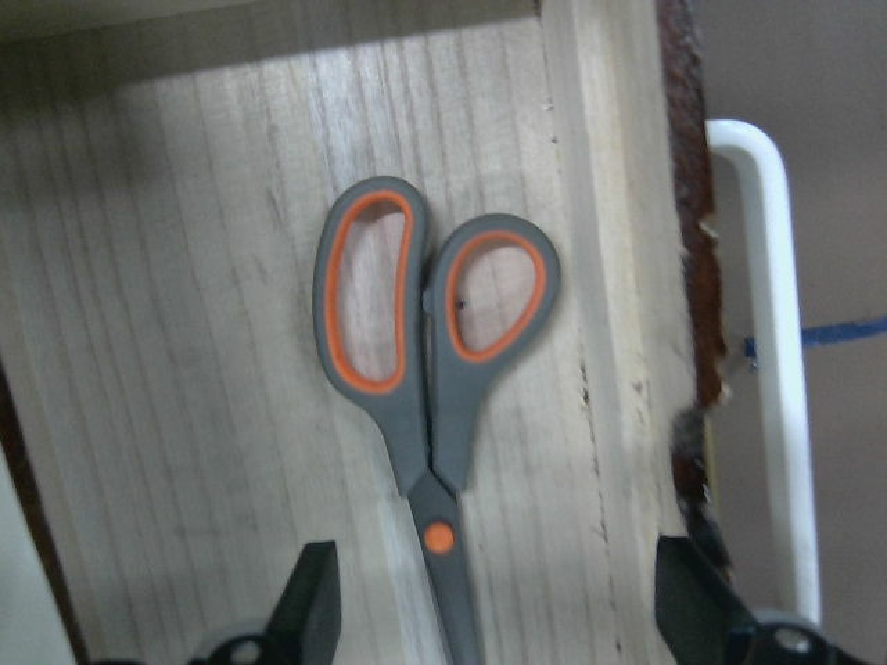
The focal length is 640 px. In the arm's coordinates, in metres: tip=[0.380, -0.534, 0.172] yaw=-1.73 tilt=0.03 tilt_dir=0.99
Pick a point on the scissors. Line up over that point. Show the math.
Scissors: at (426, 402)
Spot straight below the gripper: (485, 481)
Gap right in the image ≈ -0.019 m
Gap up in the image ≈ 0.030 m
Image right, in the arm's axes = (cos(yaw), sin(yaw)) = (cos(-1.73), sin(-1.73)) = (-0.159, -0.987)
Image up, in the arm's axes = (-sin(yaw), cos(yaw)) = (0.987, -0.159)
Move = gap right × image right + gap up × image up = -0.019 × (-0.159, -0.987) + 0.030 × (0.987, -0.159) = (0.033, 0.014) m
New position = tip + move = (0.380, -0.534) + (0.033, 0.014) = (0.413, -0.520) m
Length of the move = √(0.033² + 0.014²) = 0.036 m
Lined up before the move (within 0.02 m)? 0.036 ≥ 0.02, so no
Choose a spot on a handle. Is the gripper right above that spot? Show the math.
Handle: at (392, 398)
Spot straight below the gripper: (485, 481)
Gap right in the image ≈ -0.030 m
Gap up in the image ≈ 0.033 m
Image right, in the arm's axes = (cos(yaw), sin(yaw)) = (cos(-1.73), sin(-1.73)) = (-0.159, -0.987)
Image up, in the arm's axes = (-sin(yaw), cos(yaw)) = (0.987, -0.159)
Move = gap right × image right + gap up × image up = -0.030 × (-0.159, -0.987) + 0.033 × (0.987, -0.159) = (0.037, 0.024) m
New position = tip + move = (0.380, -0.534) + (0.037, 0.024) = (0.417, -0.510) m
Length of the move = √(0.037² + 0.024²) = 0.044 m
Lined up (within 0.02 m)? 0.044 ≥ 0.02, so no
